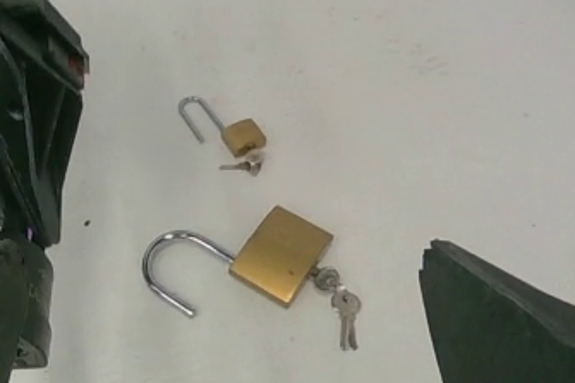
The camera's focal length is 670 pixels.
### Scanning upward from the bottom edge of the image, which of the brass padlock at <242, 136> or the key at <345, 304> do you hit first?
The key.

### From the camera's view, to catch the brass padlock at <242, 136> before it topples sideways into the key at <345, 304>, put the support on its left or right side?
Right.

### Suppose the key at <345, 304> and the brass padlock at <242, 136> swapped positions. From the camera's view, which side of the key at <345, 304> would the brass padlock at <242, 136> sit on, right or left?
Right.

